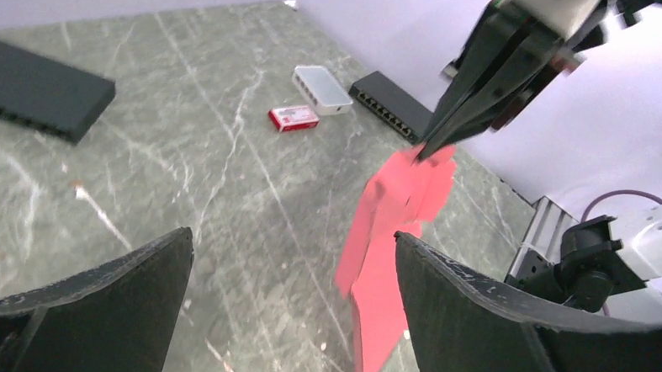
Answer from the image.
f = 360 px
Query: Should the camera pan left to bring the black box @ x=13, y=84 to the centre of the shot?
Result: Yes.
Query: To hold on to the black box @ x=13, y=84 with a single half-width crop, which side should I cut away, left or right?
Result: Right.
